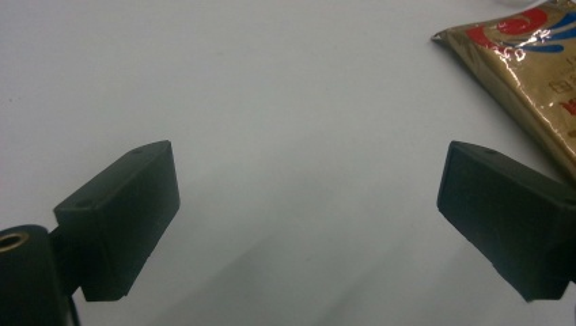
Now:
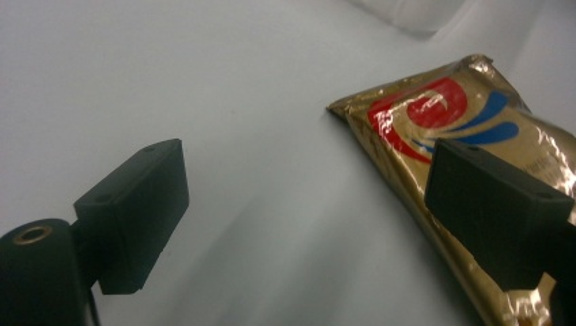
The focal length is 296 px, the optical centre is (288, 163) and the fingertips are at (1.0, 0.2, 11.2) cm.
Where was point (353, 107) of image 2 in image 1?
[454, 30]
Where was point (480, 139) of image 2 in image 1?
[564, 35]
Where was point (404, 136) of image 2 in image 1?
[494, 40]
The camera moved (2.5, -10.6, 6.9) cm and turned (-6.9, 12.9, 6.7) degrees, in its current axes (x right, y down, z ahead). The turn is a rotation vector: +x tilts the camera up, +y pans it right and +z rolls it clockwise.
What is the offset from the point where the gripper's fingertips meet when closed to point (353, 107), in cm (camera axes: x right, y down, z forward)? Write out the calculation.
In image 1: (454, 30)
Lens distortion: small
Corrected for the turn = (454, 30) rotated by (6.9, -12.9, -6.7) degrees = (365, -16)
Disparity in y = -16 − 107 = -123 px
Pixels from centre = -16 − 163 = -179 px
Depth = (focal length × move down − pixels from centre × move ahead) / disparity = (296 × (-10.6) − (-179) × 6.9) / (-123) = (-3137.6 − (-1235.1)) / (-123) = -1902.5 / (-123) = 15.5 cm
Right of the camera = (x − centre x) × depth / focal length = (353 − 288) × 15.5 / 296 = 3.4 cm
Down from the camera = (y − centre y) × depth / focal length = (107 − 163) × 15.5 / 296 = -2.9 cm
Offset = (right, down, depth) − fingertips = (3.4, -2.9, 15.5) − (1.0, 0.2, 11.2) = (2.4, -3.1, 4.3) cm
Would closing now pinch that exact spot? no
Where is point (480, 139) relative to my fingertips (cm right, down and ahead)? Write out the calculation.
In image 1: (564, 35)
Lens distortion: small
Corrected for the turn = (564, 35) rotated by (6.9, -12.9, -6.7) degrees = (456, -11)
Disparity in y = -11 − 139 = -150 px
Pixels from centre = -11 − 163 = -174 px
Depth = (focal length × move down − pixels from centre × move ahead) / disparity = (296 × (-10.6) − (-174) × 6.9) / (-150) = (-3137.6 − (-1200.6)) / (-150) = -1937 / (-150) = 12.9 cm
Right of the camera = (x − centre x) × depth / focal length = (480 − 288) × 12.9 / 296 = 8.4 cm
Down from the camera = (y − centre y) × depth / focal length = (139 − 163) × 12.9 / 296 = -1.0 cm
Offset = (right, down, depth) − fingertips = (8.4, -1.0, 12.9) − (1.0, 0.2, 11.2) = (7.4, -1.2, 1.7) cm
Would closing now pinch that exact spot? no
